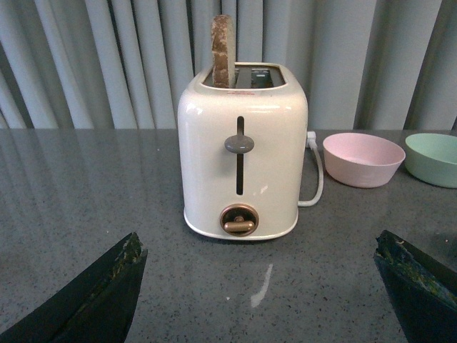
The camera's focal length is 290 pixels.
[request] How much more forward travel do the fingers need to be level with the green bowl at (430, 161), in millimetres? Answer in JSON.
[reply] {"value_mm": 283}
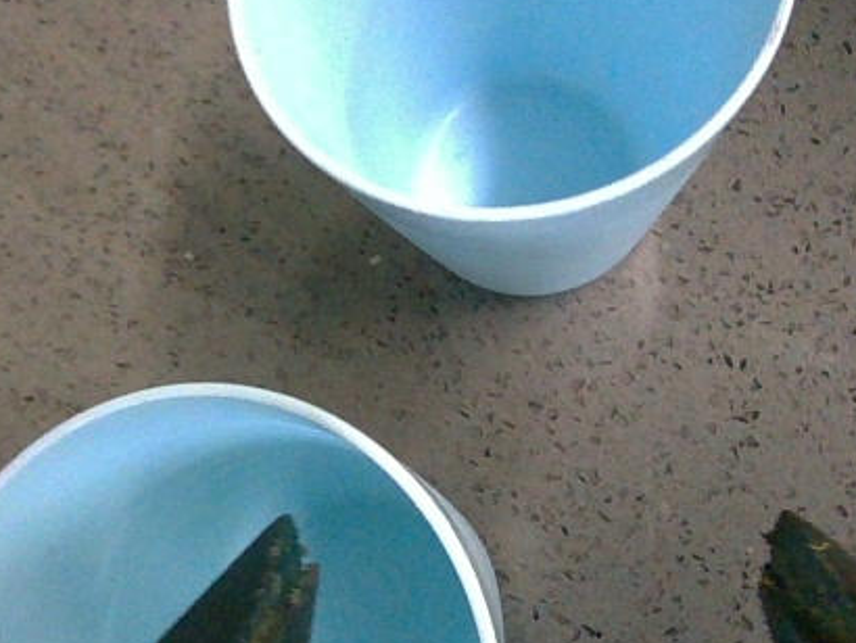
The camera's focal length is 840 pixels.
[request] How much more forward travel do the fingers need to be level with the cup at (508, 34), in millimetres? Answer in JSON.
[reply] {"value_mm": 111}
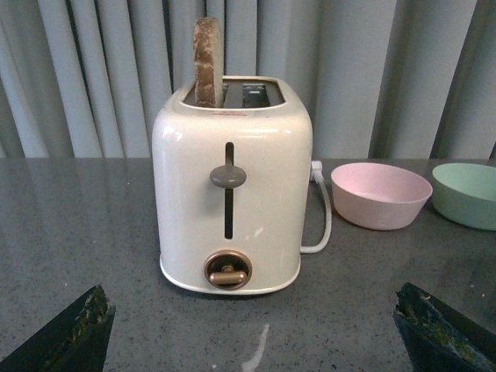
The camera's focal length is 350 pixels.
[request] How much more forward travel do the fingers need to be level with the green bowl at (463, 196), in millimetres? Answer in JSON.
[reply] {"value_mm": 284}
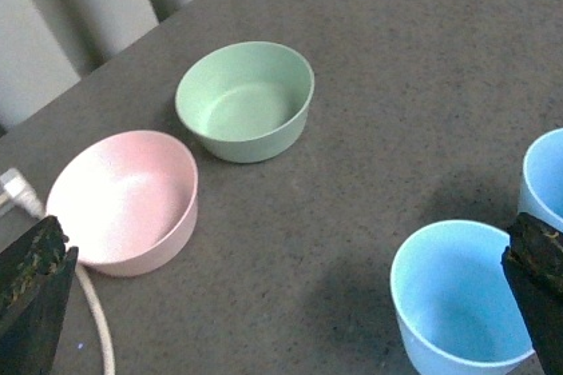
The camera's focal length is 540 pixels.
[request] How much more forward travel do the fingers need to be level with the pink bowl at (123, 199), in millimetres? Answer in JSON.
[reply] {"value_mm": 269}
